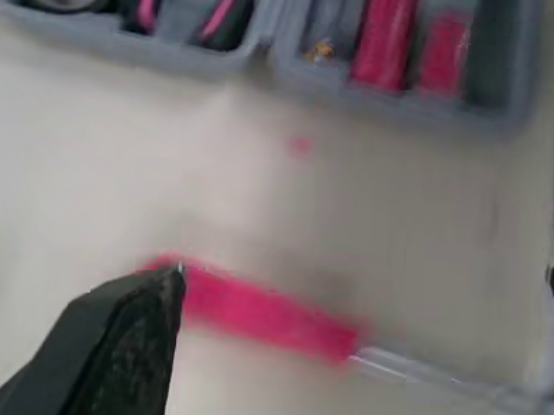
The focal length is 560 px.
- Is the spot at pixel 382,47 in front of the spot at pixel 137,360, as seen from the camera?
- nope
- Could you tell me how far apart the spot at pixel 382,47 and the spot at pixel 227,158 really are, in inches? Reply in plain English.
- About 3 inches, straight-line.
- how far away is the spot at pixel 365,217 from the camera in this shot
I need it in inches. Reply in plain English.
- Maybe 9 inches.
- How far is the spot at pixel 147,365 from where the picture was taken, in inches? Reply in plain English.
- It's roughly 3 inches from the lens.
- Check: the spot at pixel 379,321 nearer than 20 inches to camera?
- yep
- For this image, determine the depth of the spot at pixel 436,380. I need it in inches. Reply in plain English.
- 8 inches.
